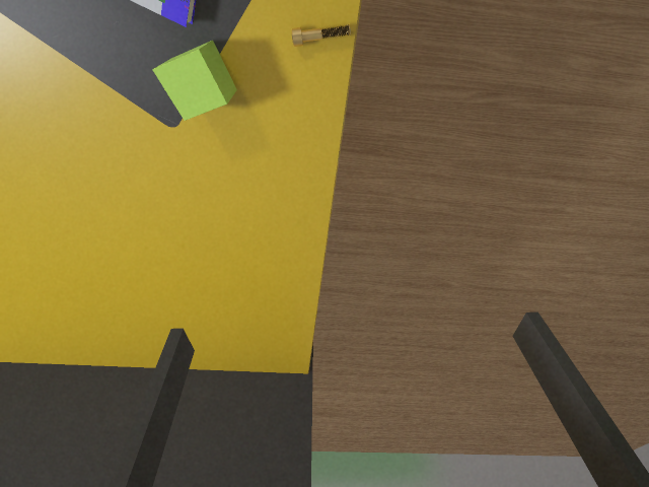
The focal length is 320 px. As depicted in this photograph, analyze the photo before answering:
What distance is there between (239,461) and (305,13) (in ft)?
2.383

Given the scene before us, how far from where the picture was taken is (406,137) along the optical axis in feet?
4.462

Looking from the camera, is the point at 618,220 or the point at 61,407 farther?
the point at 618,220

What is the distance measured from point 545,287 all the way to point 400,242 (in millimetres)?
1035

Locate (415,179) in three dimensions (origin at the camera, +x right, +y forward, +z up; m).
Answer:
(0.422, 1.490, 0.300)

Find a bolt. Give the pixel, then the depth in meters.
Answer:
(316, 33), 0.311 meters

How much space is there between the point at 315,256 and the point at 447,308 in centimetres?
185.1

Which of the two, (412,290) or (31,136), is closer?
(31,136)

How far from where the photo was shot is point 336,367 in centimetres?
259.6

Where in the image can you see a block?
(197, 80)

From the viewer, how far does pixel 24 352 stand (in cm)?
68.9

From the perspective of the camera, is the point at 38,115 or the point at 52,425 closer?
the point at 38,115

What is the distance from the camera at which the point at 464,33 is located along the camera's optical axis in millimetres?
1121

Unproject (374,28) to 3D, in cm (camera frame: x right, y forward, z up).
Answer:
(17.4, 110.8, 74.2)

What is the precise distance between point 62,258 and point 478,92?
1397mm

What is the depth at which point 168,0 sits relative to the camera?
0.937 feet

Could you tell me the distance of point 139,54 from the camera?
0.331 meters

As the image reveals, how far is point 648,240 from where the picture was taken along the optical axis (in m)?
1.757

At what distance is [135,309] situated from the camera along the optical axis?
0.600m
